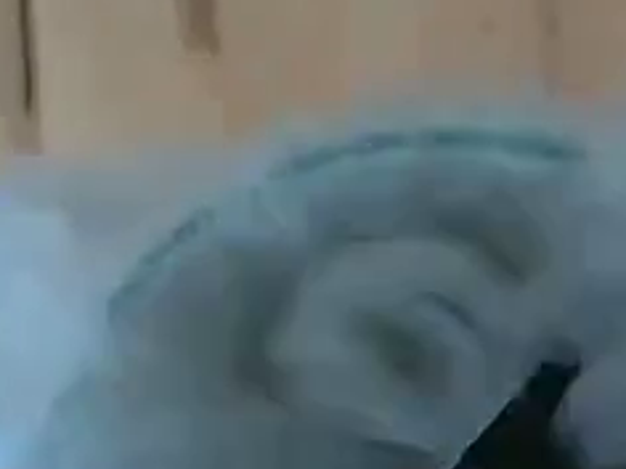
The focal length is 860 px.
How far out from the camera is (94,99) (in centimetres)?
21.1

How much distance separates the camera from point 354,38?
0.194 m

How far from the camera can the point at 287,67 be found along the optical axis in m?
0.198

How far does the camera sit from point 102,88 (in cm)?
21.0

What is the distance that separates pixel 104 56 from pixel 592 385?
15.6 cm

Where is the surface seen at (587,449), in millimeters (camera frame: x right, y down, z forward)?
(24, 19, 72)

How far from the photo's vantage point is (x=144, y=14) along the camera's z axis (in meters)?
0.209

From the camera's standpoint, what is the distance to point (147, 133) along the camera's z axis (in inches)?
8.13

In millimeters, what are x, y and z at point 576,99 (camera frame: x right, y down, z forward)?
(56, -29, 179)

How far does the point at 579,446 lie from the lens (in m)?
0.072

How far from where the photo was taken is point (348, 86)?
0.636ft

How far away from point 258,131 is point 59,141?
46 millimetres

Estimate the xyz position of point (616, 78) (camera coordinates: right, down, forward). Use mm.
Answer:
(65, -34, 177)

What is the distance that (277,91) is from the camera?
0.199 metres
